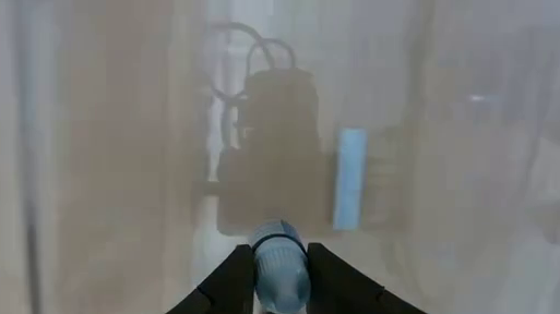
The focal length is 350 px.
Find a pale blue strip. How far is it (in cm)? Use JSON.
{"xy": [349, 194], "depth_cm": 14.0}
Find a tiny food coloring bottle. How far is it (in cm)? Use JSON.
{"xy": [281, 268], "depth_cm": 9.3}
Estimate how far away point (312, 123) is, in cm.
13.5
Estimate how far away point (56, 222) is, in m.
0.148
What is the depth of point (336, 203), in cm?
14.1
